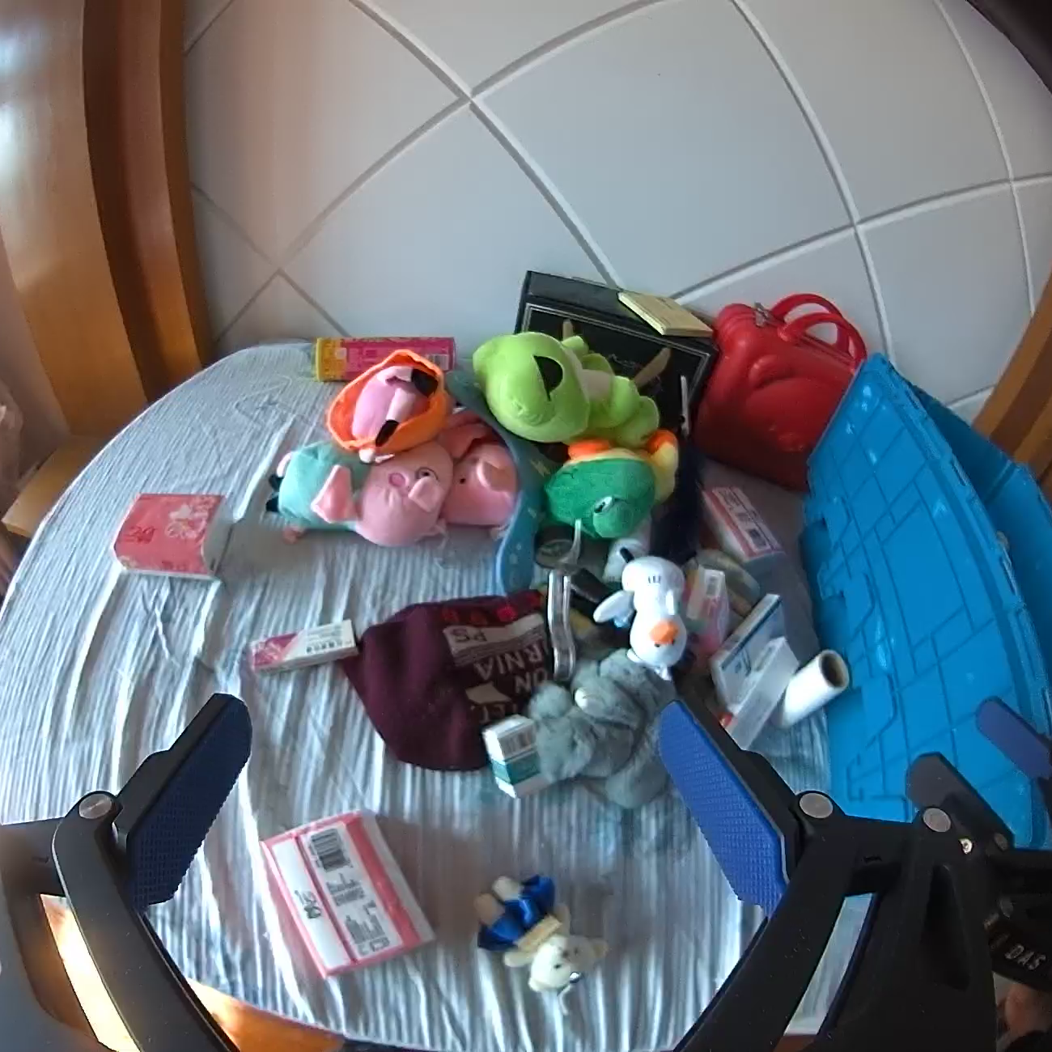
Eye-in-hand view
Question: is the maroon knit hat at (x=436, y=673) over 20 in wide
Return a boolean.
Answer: false

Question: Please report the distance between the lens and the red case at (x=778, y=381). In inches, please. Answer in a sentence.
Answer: From the lens, the red case at (x=778, y=381) is about 21.6 in away.

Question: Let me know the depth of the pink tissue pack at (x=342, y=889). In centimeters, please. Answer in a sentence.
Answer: The depth of the pink tissue pack at (x=342, y=889) is 28.9 cm.

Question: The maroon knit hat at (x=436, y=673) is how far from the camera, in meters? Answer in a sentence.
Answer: Looking through the camera, the maroon knit hat at (x=436, y=673) is about 0.404 m away.

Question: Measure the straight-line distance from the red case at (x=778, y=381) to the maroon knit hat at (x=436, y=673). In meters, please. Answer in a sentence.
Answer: A string stretched from the red case at (x=778, y=381) to the maroon knit hat at (x=436, y=673) would measure 0.580 m.

